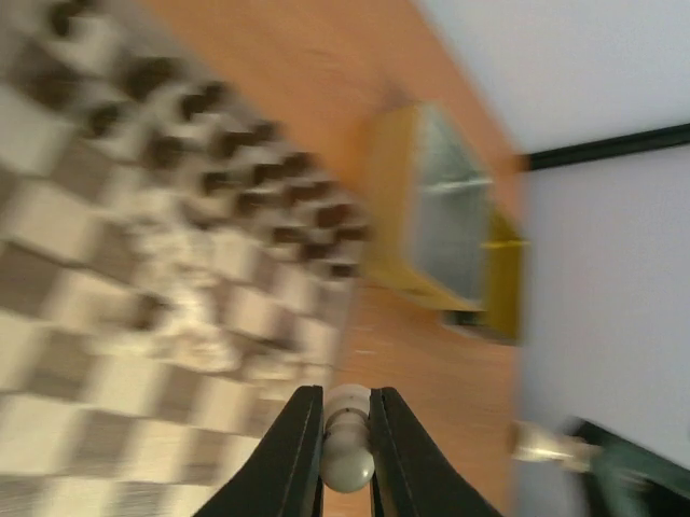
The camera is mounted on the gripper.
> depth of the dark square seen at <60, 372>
18.7 cm.
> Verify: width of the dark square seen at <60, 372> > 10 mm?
Yes.
